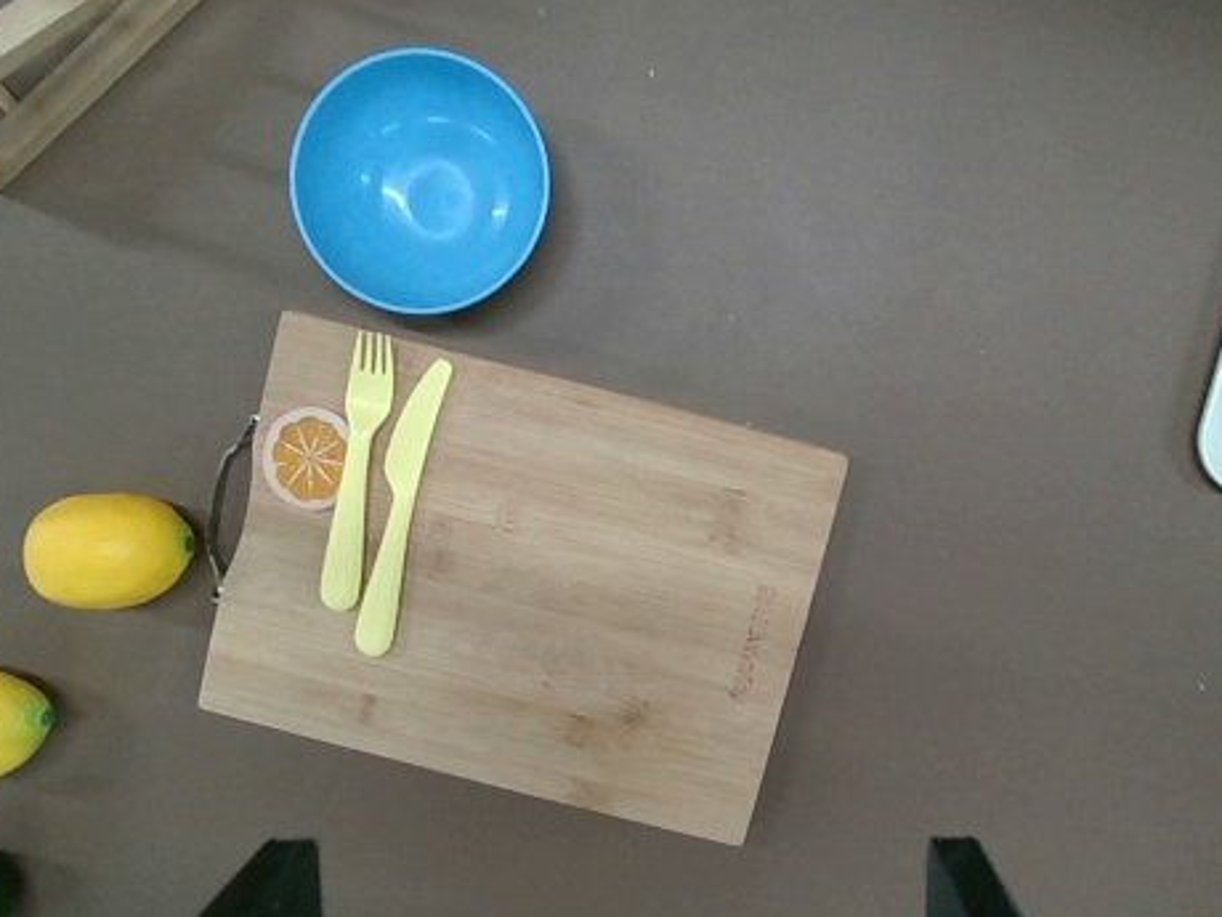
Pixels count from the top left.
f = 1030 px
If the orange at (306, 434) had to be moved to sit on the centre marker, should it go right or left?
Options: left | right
right
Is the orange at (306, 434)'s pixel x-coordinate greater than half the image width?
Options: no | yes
no
